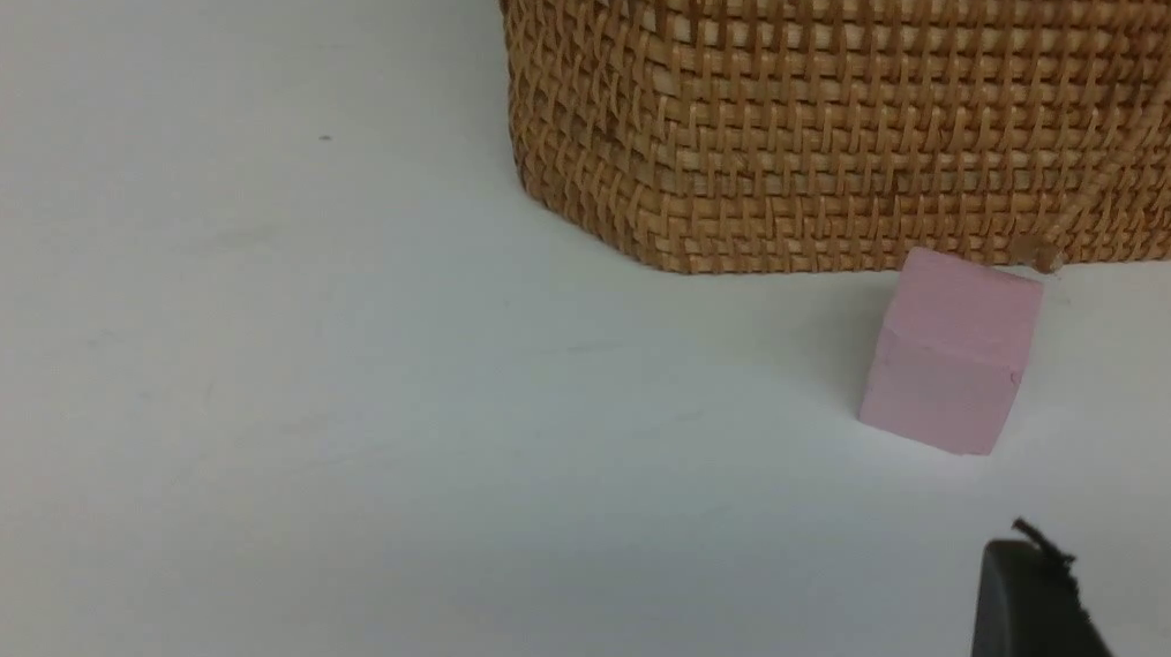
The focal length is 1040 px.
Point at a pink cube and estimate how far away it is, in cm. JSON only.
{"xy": [947, 355], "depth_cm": 24.4}
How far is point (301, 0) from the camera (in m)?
0.387
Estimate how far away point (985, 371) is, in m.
0.244
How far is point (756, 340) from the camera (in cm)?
28.7
